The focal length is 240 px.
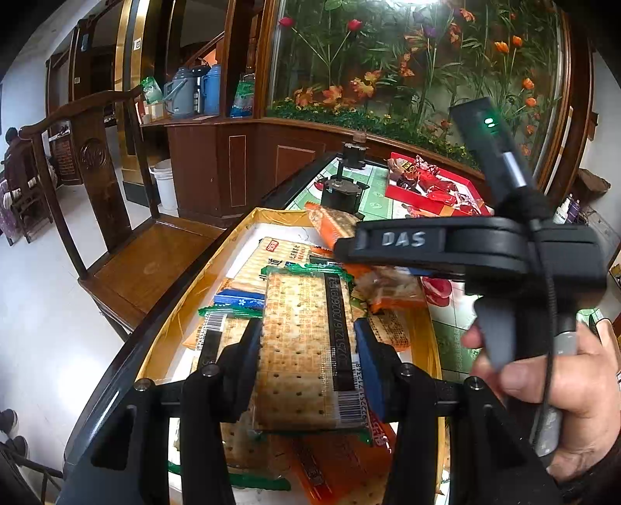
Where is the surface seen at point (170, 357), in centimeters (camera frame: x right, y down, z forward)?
(-10.3, 7.1, 14.6)

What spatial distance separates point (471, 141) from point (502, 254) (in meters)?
0.067

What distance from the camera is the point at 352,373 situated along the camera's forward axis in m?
0.097

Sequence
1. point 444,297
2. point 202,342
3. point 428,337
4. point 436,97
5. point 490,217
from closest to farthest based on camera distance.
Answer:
1. point 490,217
2. point 202,342
3. point 428,337
4. point 444,297
5. point 436,97

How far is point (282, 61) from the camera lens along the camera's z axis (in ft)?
3.310

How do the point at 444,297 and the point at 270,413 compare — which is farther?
the point at 444,297

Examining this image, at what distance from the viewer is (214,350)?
0.116 meters

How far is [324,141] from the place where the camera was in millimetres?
1200

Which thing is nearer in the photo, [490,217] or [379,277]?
[490,217]

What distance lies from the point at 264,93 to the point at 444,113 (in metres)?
1.023

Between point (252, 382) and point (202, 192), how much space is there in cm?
159.9

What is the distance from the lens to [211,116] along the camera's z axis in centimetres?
121.1

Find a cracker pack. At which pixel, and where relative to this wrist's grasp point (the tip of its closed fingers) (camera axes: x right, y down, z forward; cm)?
[307,350], offset (-0.1, 0.5, -2.9)

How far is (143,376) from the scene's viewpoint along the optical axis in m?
0.114

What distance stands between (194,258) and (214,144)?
892mm

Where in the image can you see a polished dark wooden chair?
(97, 187)

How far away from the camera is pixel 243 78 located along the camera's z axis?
3.476ft

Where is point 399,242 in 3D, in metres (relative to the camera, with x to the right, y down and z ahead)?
(0.041, -0.009, 0.102)

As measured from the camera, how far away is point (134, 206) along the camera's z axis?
5.704 ft
